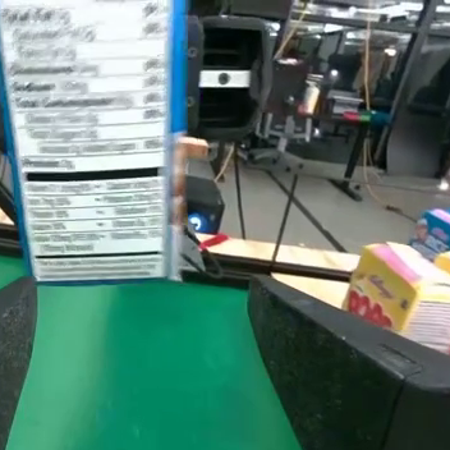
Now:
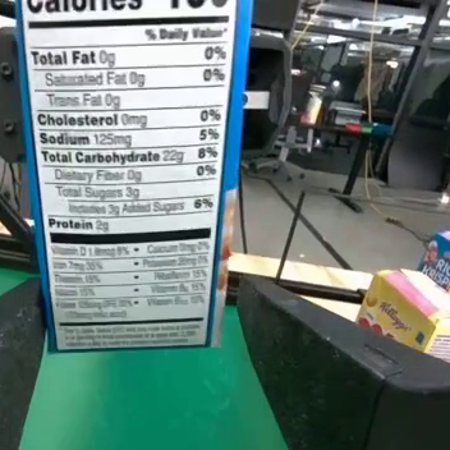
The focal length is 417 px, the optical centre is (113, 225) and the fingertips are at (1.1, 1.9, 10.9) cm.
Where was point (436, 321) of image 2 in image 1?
[418, 288]
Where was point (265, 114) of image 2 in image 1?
[247, 92]
